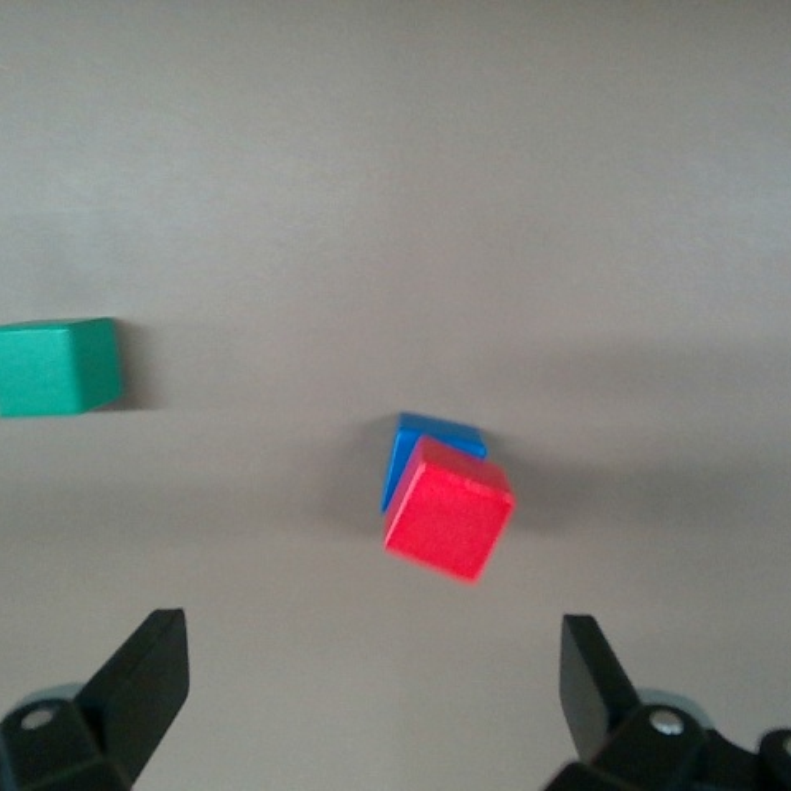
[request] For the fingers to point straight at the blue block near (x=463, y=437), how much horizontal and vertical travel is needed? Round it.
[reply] Right by 0.04 metres, then up by 0.01 metres.
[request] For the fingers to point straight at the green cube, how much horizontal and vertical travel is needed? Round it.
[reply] Left by 0.19 metres, then up by 0.06 metres.
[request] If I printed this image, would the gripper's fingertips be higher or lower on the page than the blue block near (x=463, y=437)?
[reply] Lower.
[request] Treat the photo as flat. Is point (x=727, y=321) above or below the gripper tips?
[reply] Above.
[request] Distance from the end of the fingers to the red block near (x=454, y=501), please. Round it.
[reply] Roughly 0.13 metres.
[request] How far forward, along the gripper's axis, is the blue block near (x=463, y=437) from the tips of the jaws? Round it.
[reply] Roughly 0.21 metres.
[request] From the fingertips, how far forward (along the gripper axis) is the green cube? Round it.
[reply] Roughly 0.18 metres.
